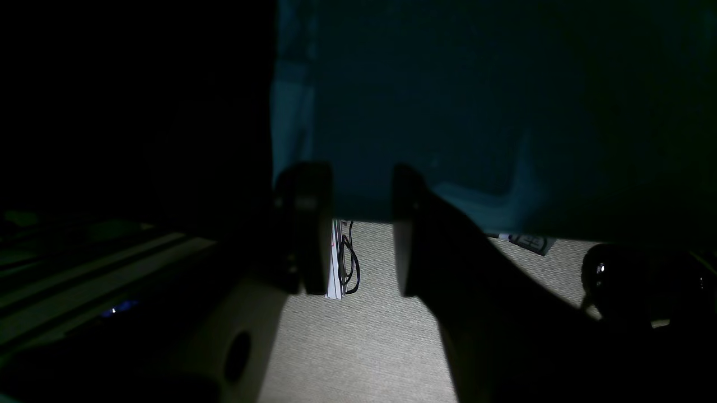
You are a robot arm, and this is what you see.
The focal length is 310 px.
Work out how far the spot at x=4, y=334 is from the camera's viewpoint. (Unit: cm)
26.1
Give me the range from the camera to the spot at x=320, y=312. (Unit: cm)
113.0
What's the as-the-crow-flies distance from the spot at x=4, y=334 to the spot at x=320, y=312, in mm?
931
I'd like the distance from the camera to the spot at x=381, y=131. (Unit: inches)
5.5
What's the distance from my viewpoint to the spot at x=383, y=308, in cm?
104.3
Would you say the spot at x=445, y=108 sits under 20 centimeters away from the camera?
yes
